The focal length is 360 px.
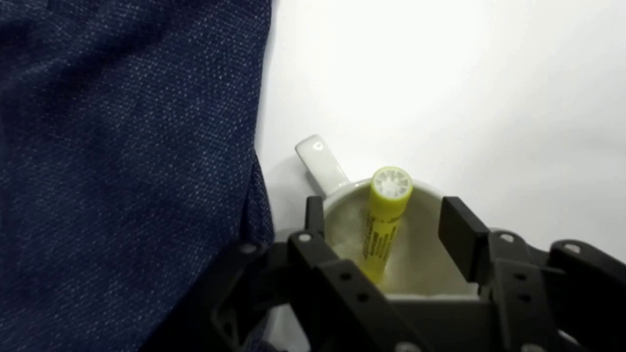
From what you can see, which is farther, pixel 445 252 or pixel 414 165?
pixel 414 165

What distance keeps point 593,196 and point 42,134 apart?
0.380 m

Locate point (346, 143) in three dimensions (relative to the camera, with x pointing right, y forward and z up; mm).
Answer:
(21, 257, 24)

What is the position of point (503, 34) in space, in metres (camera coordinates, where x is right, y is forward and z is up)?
(0.131, 0.251, 0.100)

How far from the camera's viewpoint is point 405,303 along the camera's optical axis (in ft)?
0.309

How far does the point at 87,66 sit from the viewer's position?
0.217 metres

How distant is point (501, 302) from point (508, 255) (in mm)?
32

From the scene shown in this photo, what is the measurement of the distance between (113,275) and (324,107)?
0.180 metres

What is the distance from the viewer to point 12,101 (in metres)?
0.223

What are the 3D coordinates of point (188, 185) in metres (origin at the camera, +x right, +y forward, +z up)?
(-0.080, 0.223, -0.005)

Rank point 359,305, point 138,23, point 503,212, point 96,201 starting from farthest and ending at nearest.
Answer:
1. point 503,212
2. point 96,201
3. point 138,23
4. point 359,305

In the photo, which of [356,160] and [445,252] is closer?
[445,252]

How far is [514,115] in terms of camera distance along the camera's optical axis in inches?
10.03

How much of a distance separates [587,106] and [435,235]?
148 mm

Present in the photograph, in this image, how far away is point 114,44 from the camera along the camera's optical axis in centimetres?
21.5

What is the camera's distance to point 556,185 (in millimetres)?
258

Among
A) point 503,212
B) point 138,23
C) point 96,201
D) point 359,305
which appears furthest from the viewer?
point 503,212

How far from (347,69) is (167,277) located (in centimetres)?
18.4

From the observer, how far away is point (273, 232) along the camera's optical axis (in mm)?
257

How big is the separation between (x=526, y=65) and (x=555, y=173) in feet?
0.261

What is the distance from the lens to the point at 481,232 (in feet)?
0.427

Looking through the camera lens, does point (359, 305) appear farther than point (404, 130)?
No

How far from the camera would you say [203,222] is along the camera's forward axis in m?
0.225
